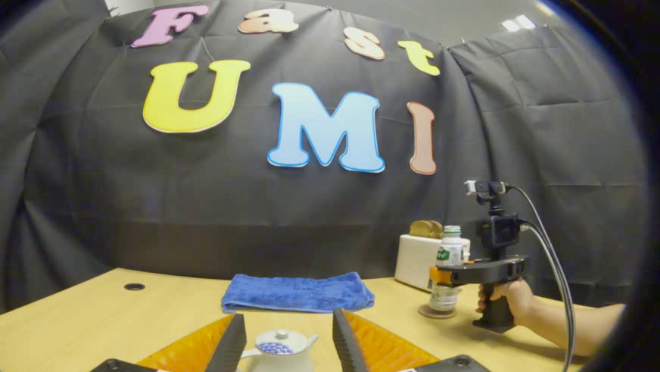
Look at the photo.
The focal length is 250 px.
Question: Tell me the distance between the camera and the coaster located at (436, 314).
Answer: Around 43.7 cm

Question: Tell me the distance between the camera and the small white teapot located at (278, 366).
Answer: Around 19.7 cm

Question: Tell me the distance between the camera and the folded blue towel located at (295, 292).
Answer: Around 52.6 cm

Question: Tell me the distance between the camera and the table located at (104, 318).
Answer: Around 23.3 cm

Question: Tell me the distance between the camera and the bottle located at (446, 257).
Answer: Around 46.6 cm

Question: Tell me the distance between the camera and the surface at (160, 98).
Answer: Around 60.9 cm

